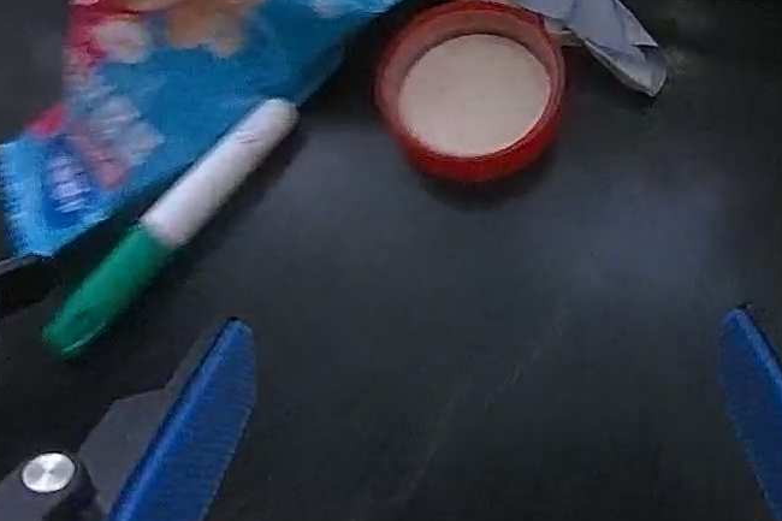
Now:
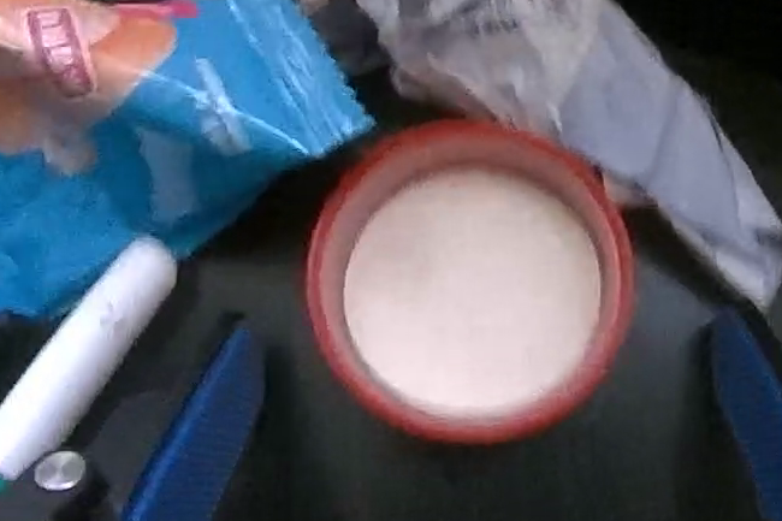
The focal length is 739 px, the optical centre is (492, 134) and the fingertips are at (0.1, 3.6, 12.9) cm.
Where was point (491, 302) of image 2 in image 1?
[485, 99]
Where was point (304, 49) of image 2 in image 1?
out of view
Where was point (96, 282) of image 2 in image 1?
[239, 124]
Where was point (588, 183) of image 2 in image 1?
[537, 27]
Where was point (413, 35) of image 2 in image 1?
out of view
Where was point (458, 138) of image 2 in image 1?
[460, 13]
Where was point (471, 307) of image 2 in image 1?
[473, 103]
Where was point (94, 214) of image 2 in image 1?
[238, 83]
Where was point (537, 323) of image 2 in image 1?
[512, 106]
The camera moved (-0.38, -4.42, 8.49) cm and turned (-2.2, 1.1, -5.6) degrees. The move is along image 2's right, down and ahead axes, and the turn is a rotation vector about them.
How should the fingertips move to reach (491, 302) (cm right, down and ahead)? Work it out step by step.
Same point in image 1: (485, 99)
Lens distortion: small
With the camera's turn undone = (485, 99) rotated by (2.2, -1.1, 5.6) degrees = (476, 69)
Disparity in y = 69 - 302 = -233 px
Pixels from centre = 69 - 134 = -65 px
Depth = (focal length * move down - pixels from centre * move ahead) / disparity = (739 * (-4.42) - (-65) * 8.49) / (-233) = (-3266.38 - (-551.85)) / (-233) = -2714.53 / (-233) = 11.7 cm
Right of the camera = (x - centre x) * depth / focal length = (491 - 492) * 11.7 / 739 = 0.0 cm
Down from the camera = (y - centre y) * depth / focal length = (302 - 134) * 11.7 / 739 = 2.7 cm
Offset = (right, down, depth) - fingertips = (0.0, 2.7, 11.7) - (0.1, 3.6, 12.9) = (-0.1, -0.9, -1.2) cm
Between the fingers? maybe
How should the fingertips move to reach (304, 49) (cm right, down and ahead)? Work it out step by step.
Same point in image 1: out of view, so can't triangulate
Estimated depth: about 11.2 cm
Right of the camera = (x - centre x) * depth / focal length = (304 - 492) * 11.2 / 739 = -2.8 cm
Down from the camera = (y - centre y) * depth / focal length = (49 - 134) * 11.2 / 739 = -1.3 cm
Offset = (right, down, depth) - fingertips = (-2.8, -1.3, 11.2) - (0.1, 3.6, 12.9) = (-2.9, -4.9, -1.7) cm
Between the fingers? no
